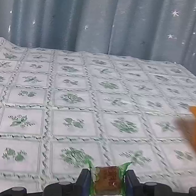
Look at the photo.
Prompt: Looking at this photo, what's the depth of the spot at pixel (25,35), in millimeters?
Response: Somewhere near 789 millimeters.

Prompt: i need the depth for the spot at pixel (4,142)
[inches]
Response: 13.1 inches.

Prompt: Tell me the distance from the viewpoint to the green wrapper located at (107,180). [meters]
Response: Around 0.134 meters.

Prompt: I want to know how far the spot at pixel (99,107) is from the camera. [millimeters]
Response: Looks like 468 millimeters.

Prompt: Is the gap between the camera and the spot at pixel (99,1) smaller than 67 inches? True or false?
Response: true

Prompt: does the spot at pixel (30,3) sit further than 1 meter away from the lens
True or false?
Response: false

